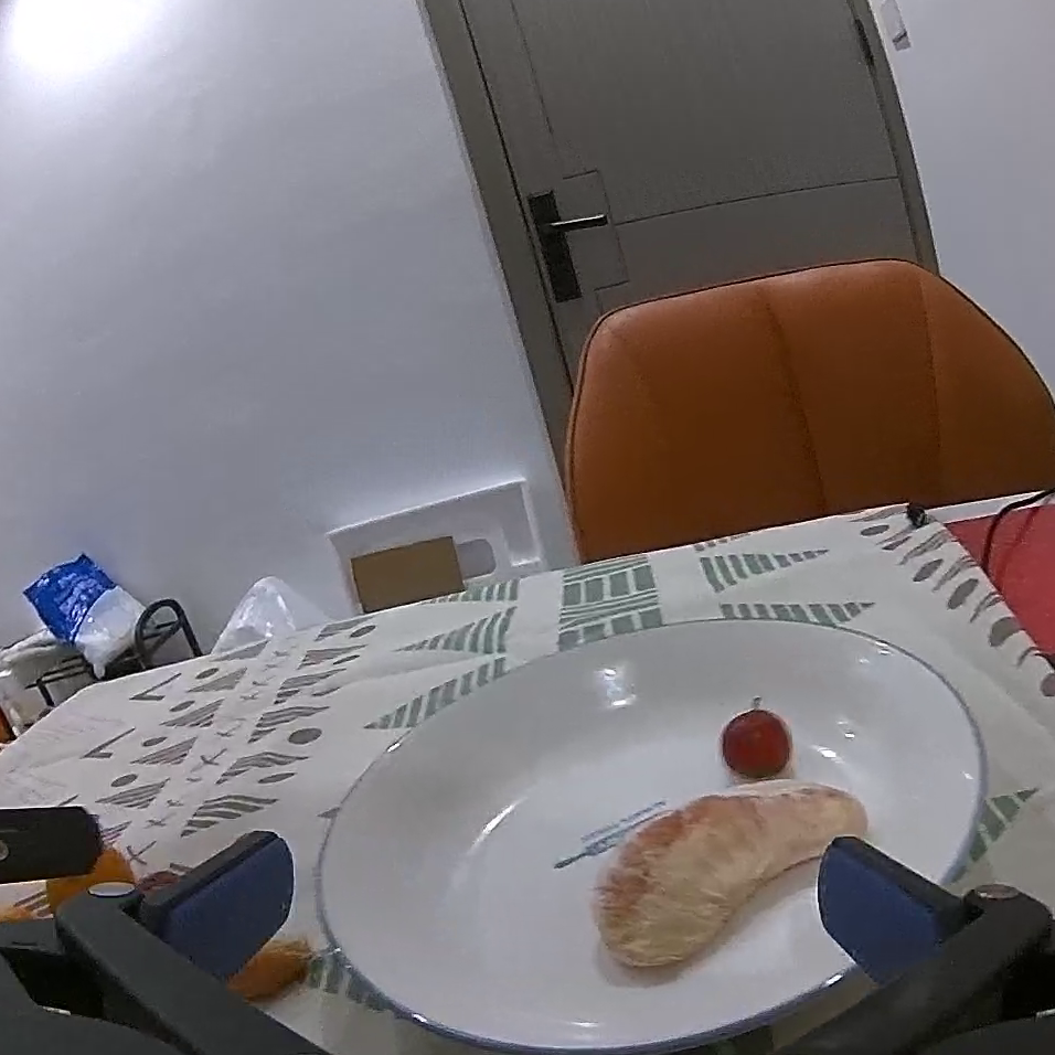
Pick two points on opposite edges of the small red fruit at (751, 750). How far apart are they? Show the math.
Actual size ≈ 2.5 cm
Endpoints: (729, 768), (785, 724)
Size in the image = √((785 − 729)² + (768 − 724)²) = 71 px
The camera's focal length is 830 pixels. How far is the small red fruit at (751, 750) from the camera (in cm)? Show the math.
Depth = focal length × actual size / size in the image = 830 × 2.5 / 71 = 29.2 cm
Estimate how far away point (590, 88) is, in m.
1.385
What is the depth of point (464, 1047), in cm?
20.9
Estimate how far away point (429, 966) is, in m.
0.220
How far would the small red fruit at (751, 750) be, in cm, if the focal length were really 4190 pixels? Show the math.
Depth = focal length × actual size / size in the image = 4190 × 2.5 / 71 = 147.5 cm
